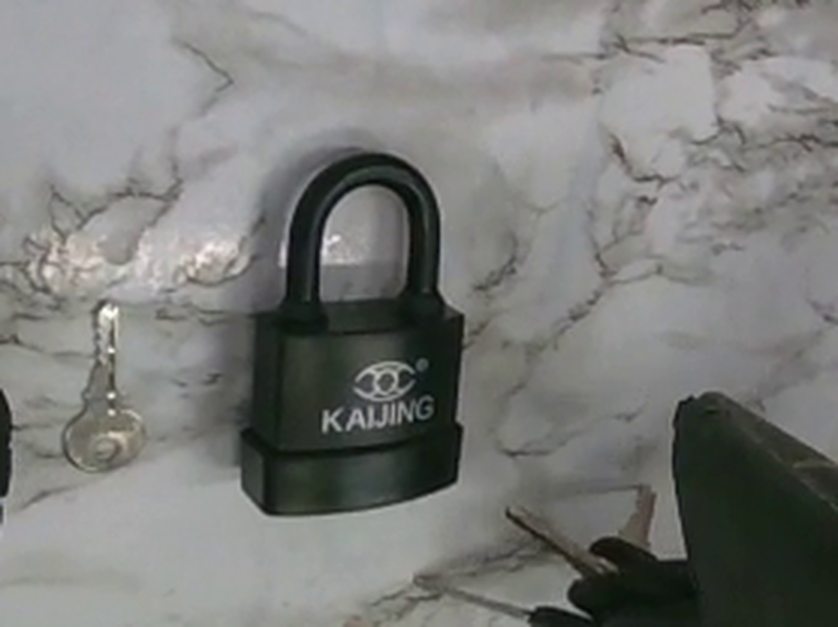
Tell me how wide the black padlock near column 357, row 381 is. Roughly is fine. About 54 mm
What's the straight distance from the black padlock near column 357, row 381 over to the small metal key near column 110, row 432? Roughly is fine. About 62 mm
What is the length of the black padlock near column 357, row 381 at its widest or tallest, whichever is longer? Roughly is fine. About 89 mm
